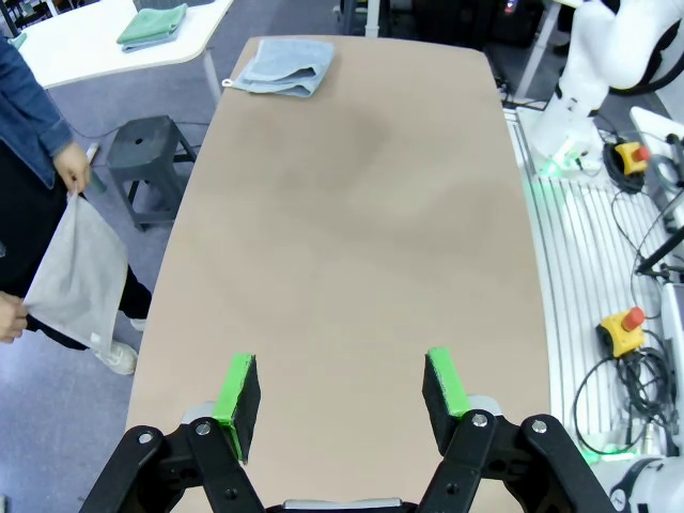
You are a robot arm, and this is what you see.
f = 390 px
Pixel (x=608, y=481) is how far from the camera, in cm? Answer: The depth is 46.0 centimeters.
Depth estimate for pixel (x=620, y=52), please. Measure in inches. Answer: Looks like 19.7 inches.
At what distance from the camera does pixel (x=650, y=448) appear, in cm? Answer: Estimated at 48.7 centimeters.
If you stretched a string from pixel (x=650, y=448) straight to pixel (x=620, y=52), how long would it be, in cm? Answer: Somewhere around 73.2 centimeters.
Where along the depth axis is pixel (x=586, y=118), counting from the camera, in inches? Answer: It's 28.2 inches away.
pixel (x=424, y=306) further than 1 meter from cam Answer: no
